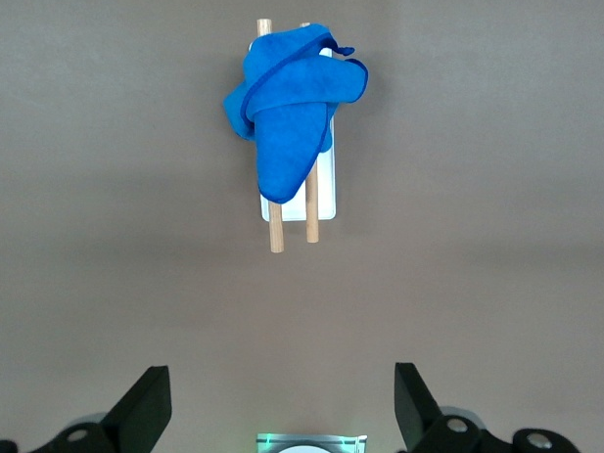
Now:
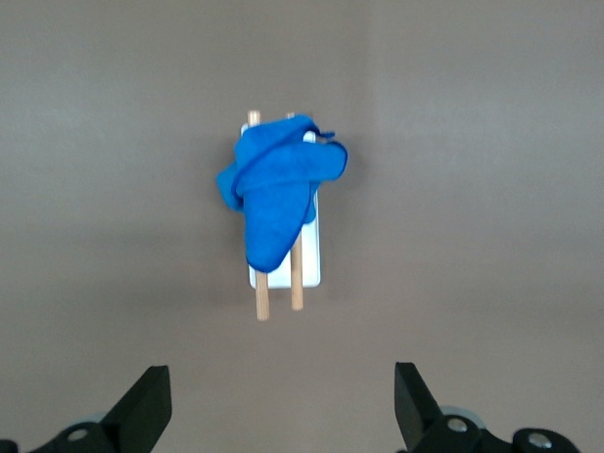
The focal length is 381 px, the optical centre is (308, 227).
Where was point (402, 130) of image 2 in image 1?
[429, 46]
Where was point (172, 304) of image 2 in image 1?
[183, 238]
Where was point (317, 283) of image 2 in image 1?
[333, 216]
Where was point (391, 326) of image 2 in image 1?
[408, 260]
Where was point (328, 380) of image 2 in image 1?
[342, 313]
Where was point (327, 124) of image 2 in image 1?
[346, 39]
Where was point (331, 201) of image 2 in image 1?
[348, 128]
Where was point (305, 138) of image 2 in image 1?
[322, 53]
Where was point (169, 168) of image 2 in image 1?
[173, 92]
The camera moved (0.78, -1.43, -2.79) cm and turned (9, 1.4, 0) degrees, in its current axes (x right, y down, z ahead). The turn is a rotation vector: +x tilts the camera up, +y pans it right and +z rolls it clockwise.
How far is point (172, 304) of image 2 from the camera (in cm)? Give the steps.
Match in image 1: (183, 238)
Lens distortion: small
With the camera's turn undone = (183, 238) rotated by (-9, -1.4, 0) degrees = (170, 299)
Disparity in y = 299 − 304 = -5 px, too small to triangulate
Estimated depth ≈ 58.2 cm
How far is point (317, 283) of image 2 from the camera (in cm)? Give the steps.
Match in image 1: (333, 216)
Lens distortion: small
With the camera's turn undone = (333, 216) rotated by (-9, -1.4, 0) degrees = (324, 276)
Disparity in x = 324 − 317 = 7 px, too small to triangulate
Estimated depth ≈ 57.4 cm
